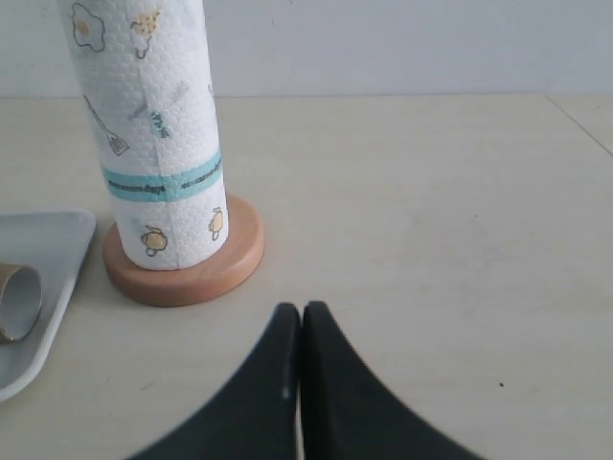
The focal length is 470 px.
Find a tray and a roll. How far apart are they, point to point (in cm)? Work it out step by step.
Tray: pixel (50, 240), depth: about 40.8 cm
Roll: pixel (139, 52), depth: about 26.1 cm
Difference in the image plane: about 17.0 cm
Depth difference = 40.8 - 26.1 = 14.7 cm
Straight-line distance = sqrt(difference in the image plane^2 + depth difference^2) = sqrt(17.0^2 + 14.7^2) = 22.5 cm
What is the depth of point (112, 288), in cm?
36.5
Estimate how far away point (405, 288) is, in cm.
36.4
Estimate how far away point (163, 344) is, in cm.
32.2
